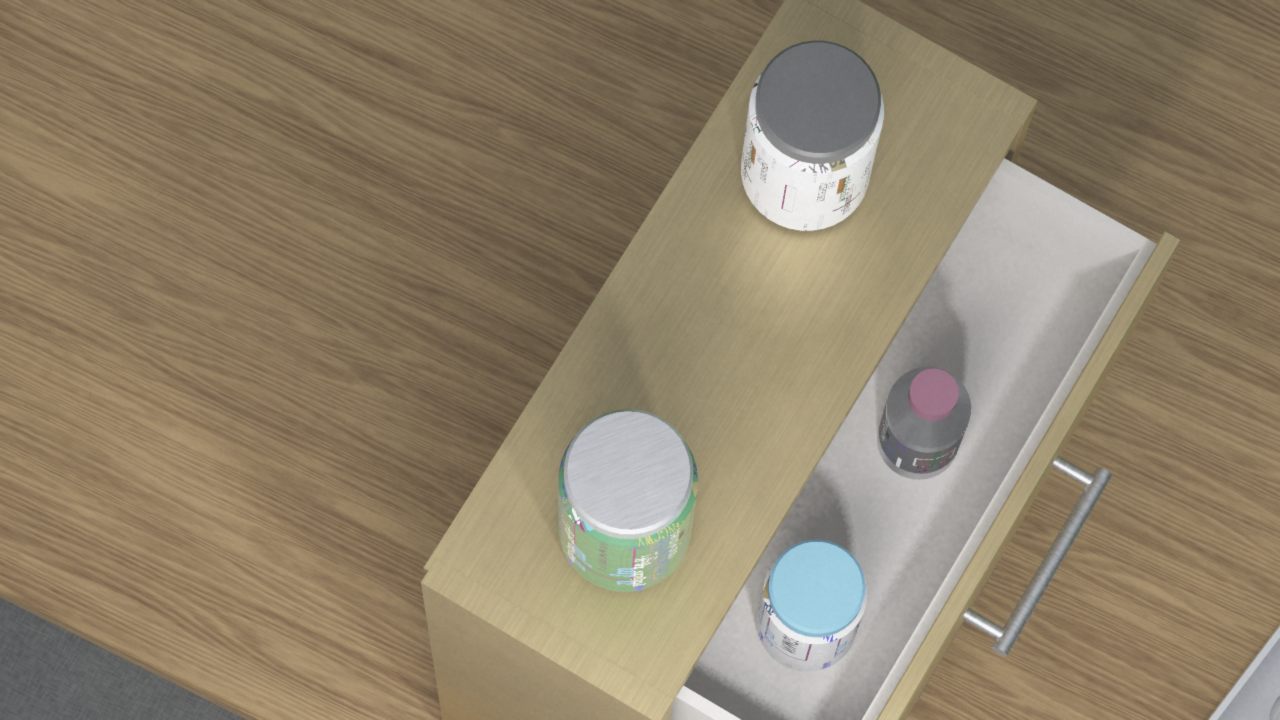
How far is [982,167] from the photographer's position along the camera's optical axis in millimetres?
2264

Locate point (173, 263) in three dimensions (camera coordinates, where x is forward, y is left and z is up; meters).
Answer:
(2.707, 0.344, 0.071)

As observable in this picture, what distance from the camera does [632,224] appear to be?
2.72m

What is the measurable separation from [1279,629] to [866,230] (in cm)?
51.6

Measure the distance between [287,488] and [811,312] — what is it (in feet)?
1.87

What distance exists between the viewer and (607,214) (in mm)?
2726

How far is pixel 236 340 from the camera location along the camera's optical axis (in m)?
2.69

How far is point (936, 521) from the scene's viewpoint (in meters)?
2.34

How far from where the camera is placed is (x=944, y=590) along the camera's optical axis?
2229mm

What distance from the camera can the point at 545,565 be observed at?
218.5cm

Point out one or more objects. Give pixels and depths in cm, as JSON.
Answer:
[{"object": "bottle", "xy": [923, 423], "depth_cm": 226.7}]

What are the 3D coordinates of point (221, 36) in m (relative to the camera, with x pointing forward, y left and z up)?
(2.761, 0.314, 0.243)

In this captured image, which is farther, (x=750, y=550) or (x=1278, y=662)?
(x=1278, y=662)

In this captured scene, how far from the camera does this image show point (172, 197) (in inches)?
107.18

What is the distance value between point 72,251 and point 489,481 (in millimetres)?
625

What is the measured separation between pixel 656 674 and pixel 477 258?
0.62m

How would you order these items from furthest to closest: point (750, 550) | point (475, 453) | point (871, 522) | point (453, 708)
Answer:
point (475, 453) → point (453, 708) → point (871, 522) → point (750, 550)

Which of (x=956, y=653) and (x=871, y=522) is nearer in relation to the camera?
(x=871, y=522)
